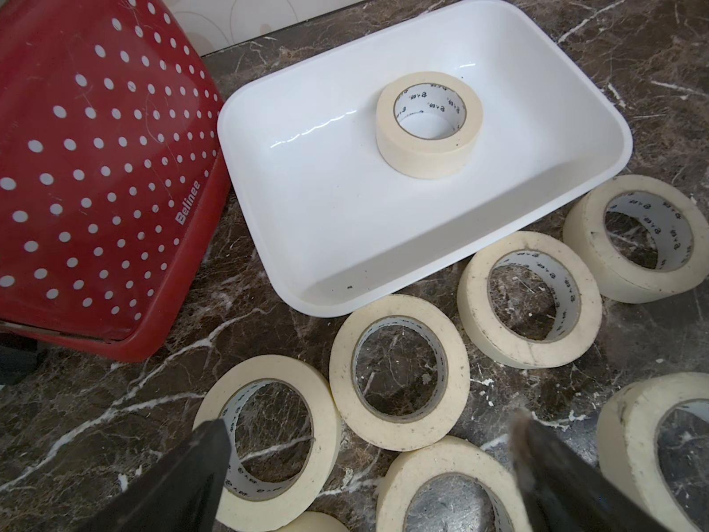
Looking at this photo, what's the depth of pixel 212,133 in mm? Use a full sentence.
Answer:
Along the camera's viewing axis, pixel 212,133 is 309 mm out.
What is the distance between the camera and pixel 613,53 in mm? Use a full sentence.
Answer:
The camera's distance to pixel 613,53 comes out to 386 mm.
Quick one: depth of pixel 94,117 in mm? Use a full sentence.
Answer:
Pixel 94,117 sits 202 mm from the camera.
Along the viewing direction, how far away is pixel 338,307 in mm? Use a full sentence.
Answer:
The z-distance from the camera to pixel 338,307 is 227 mm.
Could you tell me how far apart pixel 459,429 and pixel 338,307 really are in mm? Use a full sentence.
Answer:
As the crow flies, pixel 459,429 to pixel 338,307 is 152 mm.
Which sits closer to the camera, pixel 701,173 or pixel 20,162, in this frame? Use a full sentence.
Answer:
Between pixel 701,173 and pixel 20,162, the one closer to the camera is pixel 20,162.
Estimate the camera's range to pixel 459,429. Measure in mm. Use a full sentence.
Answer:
Seen from the camera, pixel 459,429 lies at a depth of 259 mm.
